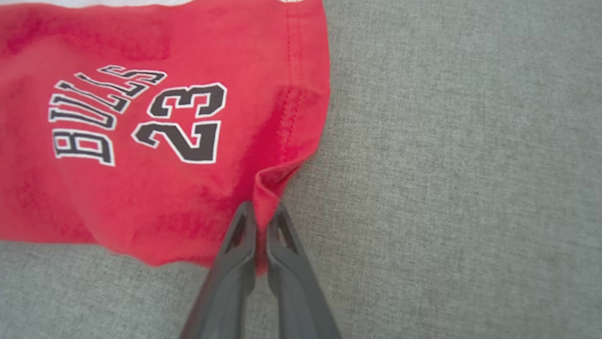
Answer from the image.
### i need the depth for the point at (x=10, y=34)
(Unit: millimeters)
around 131 mm

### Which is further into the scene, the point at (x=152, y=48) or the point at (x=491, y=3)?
the point at (x=491, y=3)

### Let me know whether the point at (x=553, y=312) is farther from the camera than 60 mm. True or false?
true

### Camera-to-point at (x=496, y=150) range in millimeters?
around 126 mm

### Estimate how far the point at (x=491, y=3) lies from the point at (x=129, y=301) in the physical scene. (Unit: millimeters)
around 223 mm

